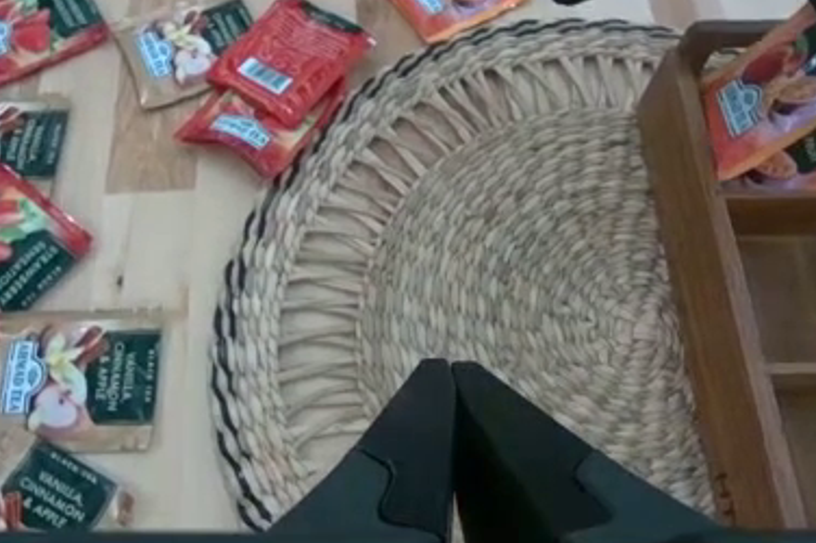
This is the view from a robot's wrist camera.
Determine if the wooden tray located at (814, 281) is positioned left of the end effector.
no
How far in front of the end effector tip, along its axis, is the wooden tray located at (814, 281)? Report lengths in m.
0.208 metres from the fingertips.
